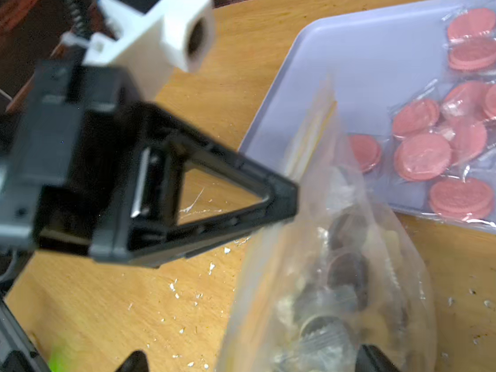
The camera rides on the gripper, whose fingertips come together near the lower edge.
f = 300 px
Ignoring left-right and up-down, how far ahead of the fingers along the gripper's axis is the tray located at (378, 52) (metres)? 0.358 metres
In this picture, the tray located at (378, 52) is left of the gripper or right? right
